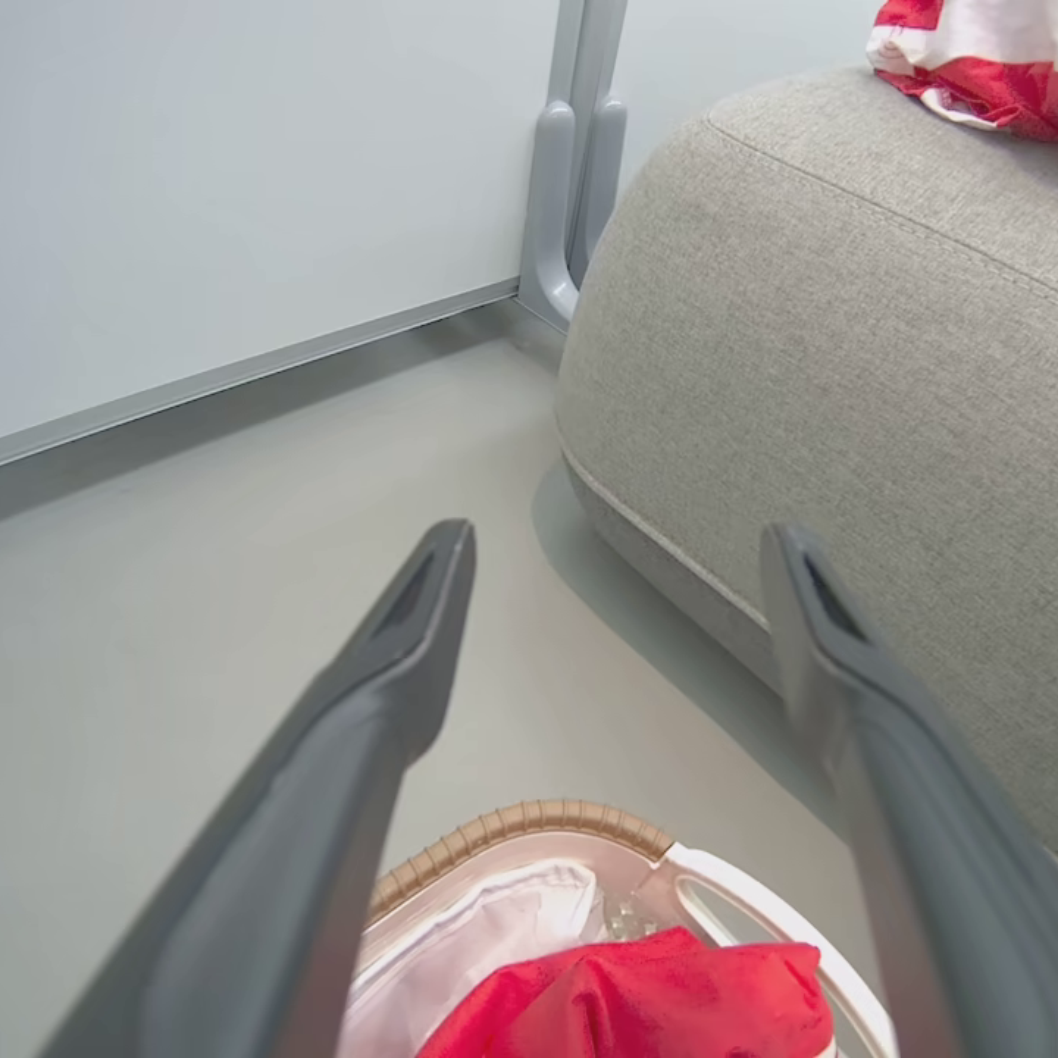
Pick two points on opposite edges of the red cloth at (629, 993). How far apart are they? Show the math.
Physical size ≈ 11.5 cm
Opposite edges: (470, 993), (822, 993)
Size in pixels = 822 − 470 = 352 px
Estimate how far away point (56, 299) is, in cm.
40.9
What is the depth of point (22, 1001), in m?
0.30
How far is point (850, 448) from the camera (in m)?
0.32
